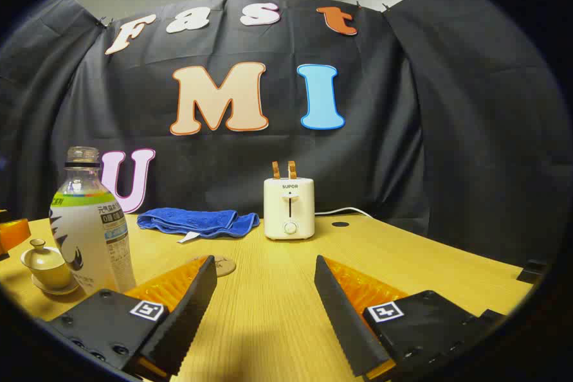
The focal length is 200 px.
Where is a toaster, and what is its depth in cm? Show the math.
Position in the image: (289, 208)
Edges: (263, 201), (314, 200)
Span in pixels = sqrt((314 - 263)**2 + (201 - 200)**2) = 51 px
True span ~ 12.5 cm
Depth = focal length * true span / span in pixels = 200 * 12.5 / 51 = 49.0 cm
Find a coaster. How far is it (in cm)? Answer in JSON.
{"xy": [226, 265], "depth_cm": 32.7}
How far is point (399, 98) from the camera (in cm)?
72.0
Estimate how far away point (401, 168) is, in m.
0.74
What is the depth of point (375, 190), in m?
0.74
